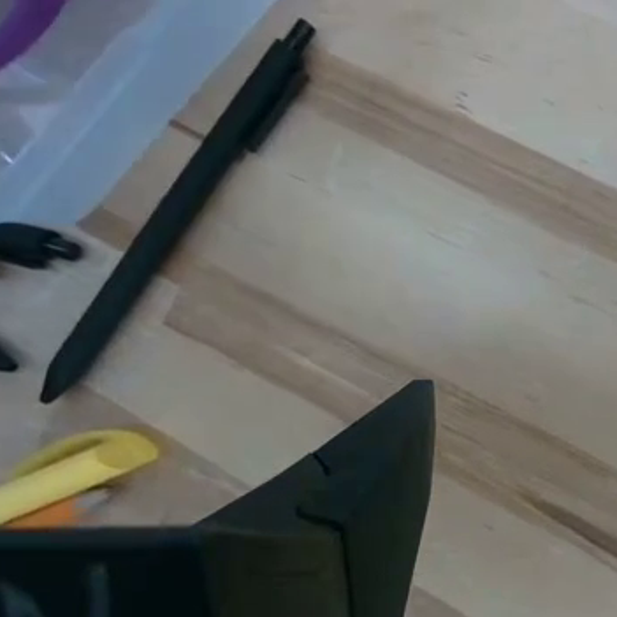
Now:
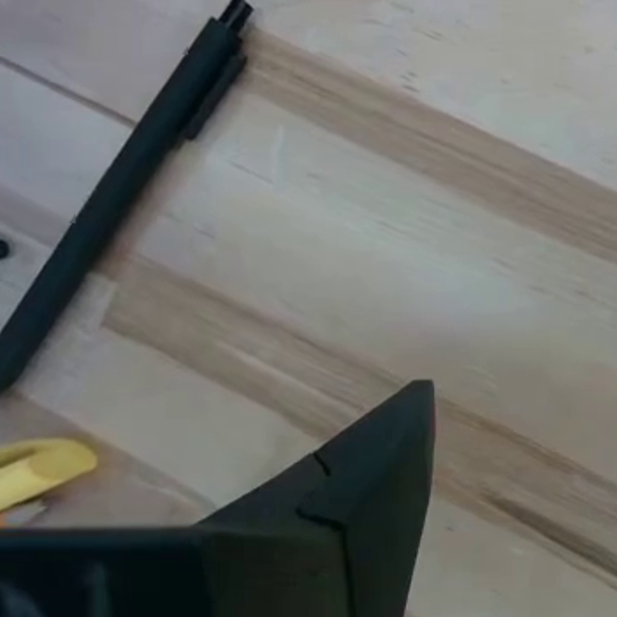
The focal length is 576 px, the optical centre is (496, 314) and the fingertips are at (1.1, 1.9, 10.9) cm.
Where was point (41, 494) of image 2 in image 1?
[106, 482]
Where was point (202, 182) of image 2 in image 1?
[263, 192]
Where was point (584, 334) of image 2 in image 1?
out of view
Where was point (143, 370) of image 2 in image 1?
[202, 368]
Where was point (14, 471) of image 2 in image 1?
[83, 460]
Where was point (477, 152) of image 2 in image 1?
[522, 168]
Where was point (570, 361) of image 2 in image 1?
[607, 369]
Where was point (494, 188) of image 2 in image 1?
[537, 203]
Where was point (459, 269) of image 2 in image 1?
[503, 279]
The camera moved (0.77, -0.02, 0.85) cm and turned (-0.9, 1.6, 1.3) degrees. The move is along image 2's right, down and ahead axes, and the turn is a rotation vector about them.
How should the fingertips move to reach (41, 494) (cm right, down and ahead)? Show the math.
In image 1: (106, 482)
Lens distortion: small
Corrected for the turn = (106, 482) rotated by (0.9, -1.6, -1.3) degrees = (88, 484)
Shift in x = 88 - 41 = 47 px
Pixels from centre = 88 - 496 = -408 px
Depth = (focal length * move right - pixels from centre * move ahead) / shift = (576 * 0.77 - (-408) * 0.85) / 47 = (443.52 - (-346.8)) / 47 = 790.32 / 47 = 16.8 cm
Right of the camera ~ -13.5 cm
Down from the camera ~ 5.3 cm
From the fingertips = (right, down, depth) - fingertips = (-13.5, 5.3, 16.8) - (1.1, 1.9, 10.9) = (-14.6, 3.4, 5.9) cm
Between the fingers? no
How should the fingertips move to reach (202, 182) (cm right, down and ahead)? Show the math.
In image 1: (263, 192)
Lens distortion: small
Corrected for the turn = (263, 192) rotated by (0.9, -1.6, -1.3) degrees = (240, 187)
Shift in x = 240 - 202 = 38 px
Pixels from centre = 240 - 496 = -256 px
Depth = (focal length * move right - pixels from centre * move ahead) / shift = (576 * 0.77 - (-256) * 0.85) / 38 = (443.52 - (-217.6)) / 38 = 661.12 / 38 = 17.4 cm
Right of the camera = (x - centre x) * depth / focal length = (202 - 496) * 17.4 / 576 = -8.9 cm
Down from the camera = (y - centre y) * depth / focal length = (182 - 314) * 17.4 / 576 = -4.0 cm
From the fingertips = (right, down, depth) - fingertips = (-8.9, -4.0, 17.4) - (1.1, 1.9, 10.9) = (-10.0, -5.9, 6.5) cm
Between the fingers? no
